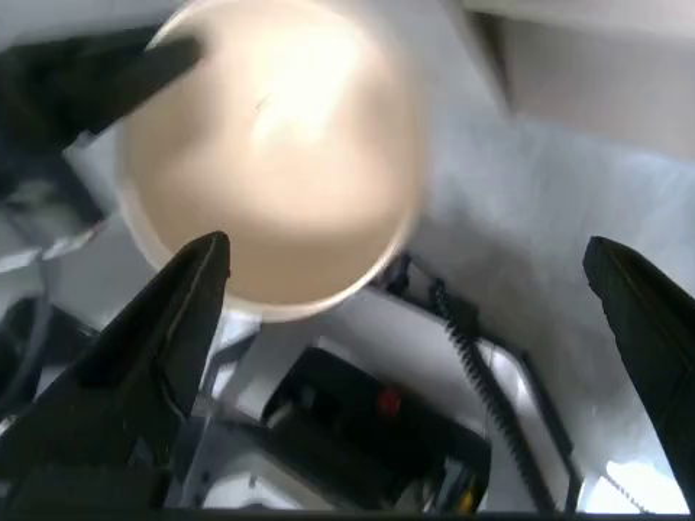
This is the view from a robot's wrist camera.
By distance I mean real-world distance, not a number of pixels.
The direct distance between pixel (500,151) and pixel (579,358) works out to 13.9 inches.
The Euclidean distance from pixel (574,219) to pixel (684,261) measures 6.3 inches.
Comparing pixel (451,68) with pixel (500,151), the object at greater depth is pixel (500,151).
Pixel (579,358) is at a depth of 27.9 inches.
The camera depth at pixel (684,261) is 25.3 inches.
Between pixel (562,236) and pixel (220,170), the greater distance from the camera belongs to pixel (562,236).
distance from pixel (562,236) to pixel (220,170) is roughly 23.5 inches
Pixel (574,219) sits 28.0 inches from the camera.
